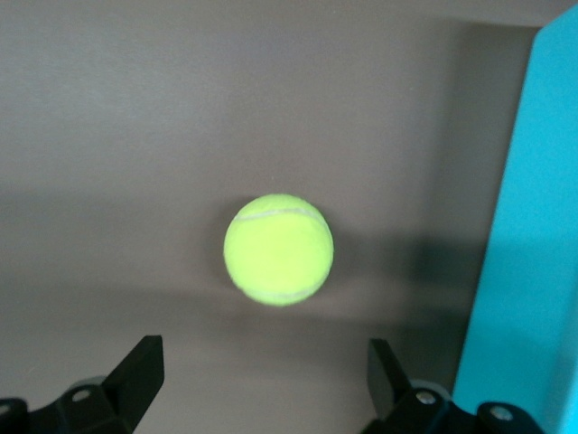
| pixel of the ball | (279, 249) |
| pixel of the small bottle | no small bottle in view |
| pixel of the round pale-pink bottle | no round pale-pink bottle visible |
